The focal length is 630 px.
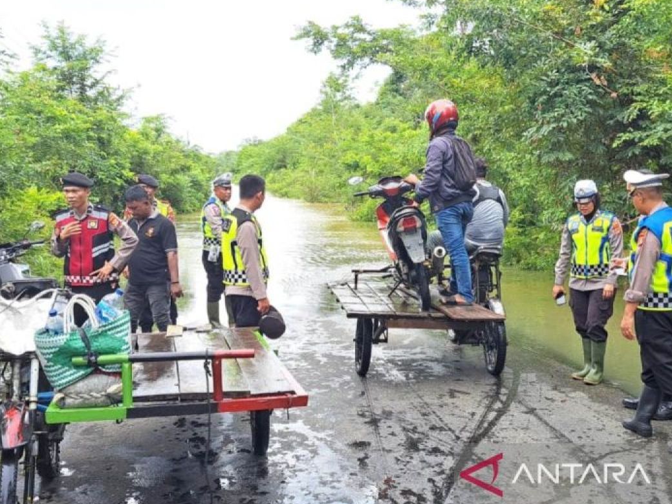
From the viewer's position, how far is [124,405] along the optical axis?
3062 mm

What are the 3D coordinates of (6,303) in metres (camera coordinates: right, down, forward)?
(-1.63, 0.25, 3.11)

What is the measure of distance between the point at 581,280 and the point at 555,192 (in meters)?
4.29

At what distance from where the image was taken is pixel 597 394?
5.45 m

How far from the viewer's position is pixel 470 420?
4840 millimetres

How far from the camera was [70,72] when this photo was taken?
67.0ft

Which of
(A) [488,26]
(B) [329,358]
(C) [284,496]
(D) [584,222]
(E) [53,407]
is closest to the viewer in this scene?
(E) [53,407]

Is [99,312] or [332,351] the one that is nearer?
[99,312]

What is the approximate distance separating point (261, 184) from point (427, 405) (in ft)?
7.44

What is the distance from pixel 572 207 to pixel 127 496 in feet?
25.6

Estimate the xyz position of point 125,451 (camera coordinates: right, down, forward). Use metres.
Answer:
(-1.46, 1.39, 4.36)

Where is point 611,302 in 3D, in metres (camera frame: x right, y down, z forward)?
(2.42, 0.44, 5.52)

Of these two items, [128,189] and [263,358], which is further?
[128,189]

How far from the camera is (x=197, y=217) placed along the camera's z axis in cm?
3023

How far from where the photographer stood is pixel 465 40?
9182mm

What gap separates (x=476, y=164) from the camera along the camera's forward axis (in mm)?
6294

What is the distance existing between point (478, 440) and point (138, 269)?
134 inches

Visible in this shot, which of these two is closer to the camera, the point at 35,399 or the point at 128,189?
the point at 35,399

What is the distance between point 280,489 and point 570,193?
6852mm

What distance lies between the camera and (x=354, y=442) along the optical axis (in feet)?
14.6

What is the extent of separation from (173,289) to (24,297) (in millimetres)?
2103

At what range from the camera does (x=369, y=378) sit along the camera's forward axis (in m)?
5.96

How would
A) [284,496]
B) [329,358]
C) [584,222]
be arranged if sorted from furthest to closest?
1. [329,358]
2. [584,222]
3. [284,496]
